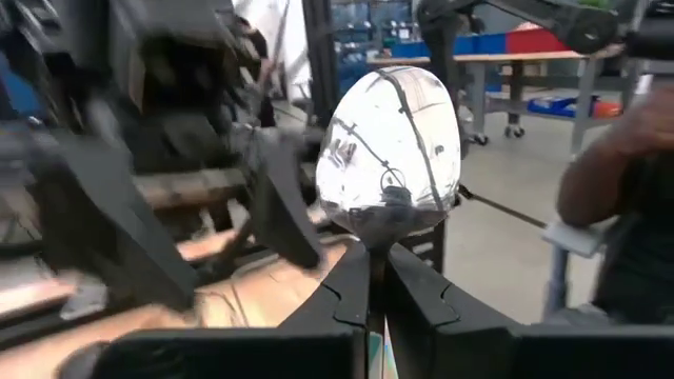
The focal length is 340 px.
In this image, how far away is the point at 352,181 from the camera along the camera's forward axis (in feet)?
0.308

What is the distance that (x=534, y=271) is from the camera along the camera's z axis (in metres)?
1.799

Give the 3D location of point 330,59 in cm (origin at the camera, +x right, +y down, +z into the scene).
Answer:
(-1.5, -20.5, 52.2)

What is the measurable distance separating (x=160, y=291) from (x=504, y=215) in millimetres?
2578

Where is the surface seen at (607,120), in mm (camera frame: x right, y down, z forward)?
(2206, -598, 2783)

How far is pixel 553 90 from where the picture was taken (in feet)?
11.603

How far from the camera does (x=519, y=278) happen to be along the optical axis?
69.19 inches

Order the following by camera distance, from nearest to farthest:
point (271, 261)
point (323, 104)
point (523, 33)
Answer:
1. point (323, 104)
2. point (271, 261)
3. point (523, 33)

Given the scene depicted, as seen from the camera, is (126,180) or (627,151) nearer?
(126,180)

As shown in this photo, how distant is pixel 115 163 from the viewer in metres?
0.127

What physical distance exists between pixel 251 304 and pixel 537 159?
138.10 inches

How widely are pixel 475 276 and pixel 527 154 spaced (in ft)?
7.205

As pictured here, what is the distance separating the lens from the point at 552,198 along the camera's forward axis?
2.527 metres

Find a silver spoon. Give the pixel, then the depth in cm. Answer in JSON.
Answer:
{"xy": [390, 158], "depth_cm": 9.1}

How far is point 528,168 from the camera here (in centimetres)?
309.6

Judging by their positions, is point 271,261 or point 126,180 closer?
point 126,180

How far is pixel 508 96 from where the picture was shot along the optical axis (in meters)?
3.789

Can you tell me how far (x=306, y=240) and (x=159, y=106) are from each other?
0.324 ft
